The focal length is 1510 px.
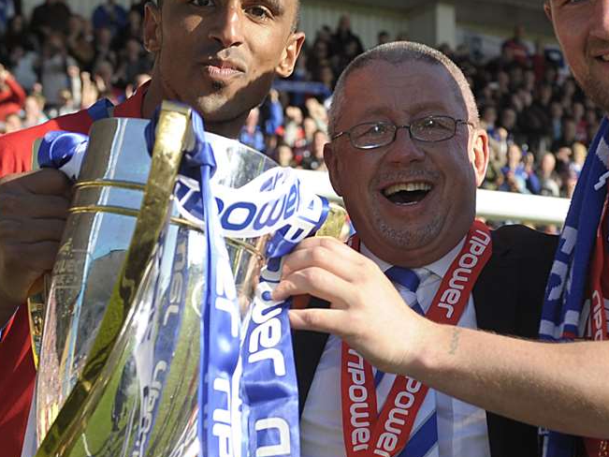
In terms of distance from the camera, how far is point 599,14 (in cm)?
215

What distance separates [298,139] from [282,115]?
1119 mm

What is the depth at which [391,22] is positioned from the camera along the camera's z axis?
21.1 m

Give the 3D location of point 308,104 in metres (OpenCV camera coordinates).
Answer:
(0.04, -1.24, 15.12)

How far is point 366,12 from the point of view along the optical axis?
2095 cm

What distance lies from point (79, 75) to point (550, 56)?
8.62m

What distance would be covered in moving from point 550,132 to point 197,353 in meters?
17.1

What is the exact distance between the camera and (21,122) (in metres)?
11.2

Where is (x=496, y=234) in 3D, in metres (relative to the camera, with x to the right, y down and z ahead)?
(0.34, 0.01, 2.68)

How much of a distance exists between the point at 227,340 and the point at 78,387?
0.22m

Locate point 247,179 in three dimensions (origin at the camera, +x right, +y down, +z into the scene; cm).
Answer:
(-7, -6, 184)

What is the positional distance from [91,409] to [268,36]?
1.02 metres

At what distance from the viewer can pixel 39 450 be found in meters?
1.67

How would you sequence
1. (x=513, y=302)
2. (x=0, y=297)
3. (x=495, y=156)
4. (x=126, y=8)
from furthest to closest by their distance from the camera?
(x=126, y=8), (x=495, y=156), (x=513, y=302), (x=0, y=297)

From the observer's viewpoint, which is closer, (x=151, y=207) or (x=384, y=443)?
(x=151, y=207)

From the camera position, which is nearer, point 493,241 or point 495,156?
point 493,241

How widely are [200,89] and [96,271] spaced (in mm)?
828

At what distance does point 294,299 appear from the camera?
6.52 feet

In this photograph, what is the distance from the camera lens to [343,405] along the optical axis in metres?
2.38

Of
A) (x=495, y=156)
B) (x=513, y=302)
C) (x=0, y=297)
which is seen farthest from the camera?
(x=495, y=156)

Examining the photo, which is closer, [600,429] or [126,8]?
[600,429]

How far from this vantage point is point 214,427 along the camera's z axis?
180 cm

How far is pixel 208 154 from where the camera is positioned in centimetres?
177
